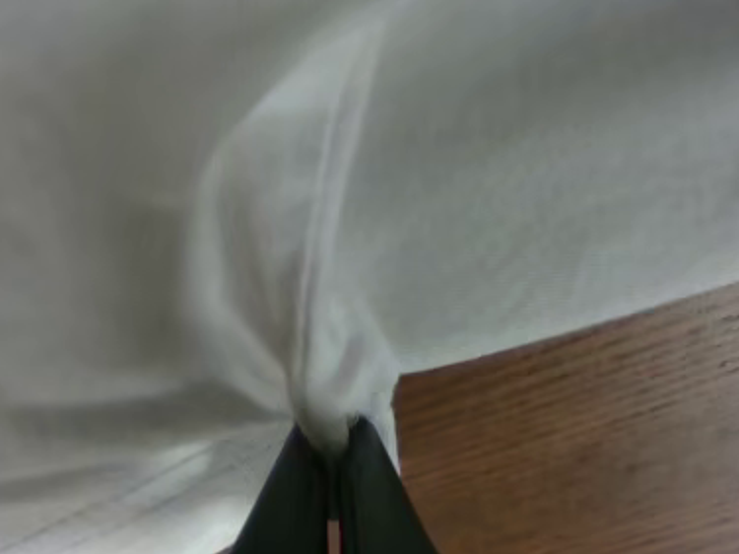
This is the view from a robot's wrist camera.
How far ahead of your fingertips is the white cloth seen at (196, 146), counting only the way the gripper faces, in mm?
7 millimeters
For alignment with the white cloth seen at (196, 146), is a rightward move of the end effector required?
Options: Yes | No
No
